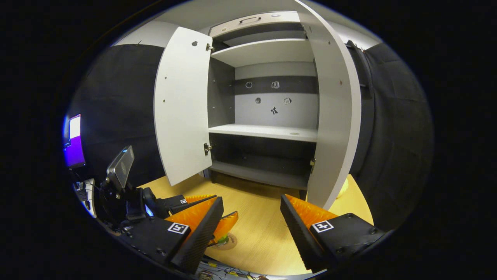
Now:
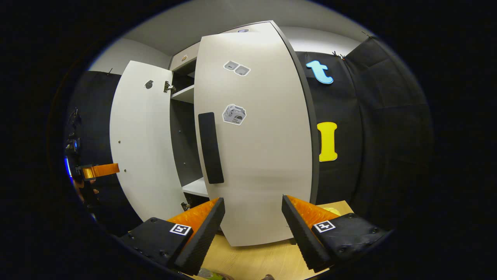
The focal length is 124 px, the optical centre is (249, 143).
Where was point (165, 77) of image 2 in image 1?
[207, 40]
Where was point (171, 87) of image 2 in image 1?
[211, 47]
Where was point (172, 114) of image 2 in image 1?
[210, 68]
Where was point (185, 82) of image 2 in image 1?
[221, 46]
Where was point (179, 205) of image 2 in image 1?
[202, 148]
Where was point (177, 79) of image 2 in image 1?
[215, 43]
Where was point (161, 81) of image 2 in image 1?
[204, 42]
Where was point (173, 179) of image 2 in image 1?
[203, 119]
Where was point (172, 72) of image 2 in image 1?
[212, 38]
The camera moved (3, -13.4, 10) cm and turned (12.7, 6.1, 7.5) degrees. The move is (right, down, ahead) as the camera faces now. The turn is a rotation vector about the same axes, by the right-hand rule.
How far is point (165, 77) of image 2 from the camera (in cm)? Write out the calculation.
Same point in image 1: (207, 40)
Lens distortion: too large to triangulate
Depth by eye ≈ 36.5 cm
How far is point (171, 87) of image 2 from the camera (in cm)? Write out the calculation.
Same point in image 1: (211, 47)
Lens distortion: too large to triangulate
Depth by eye ≈ 39.7 cm
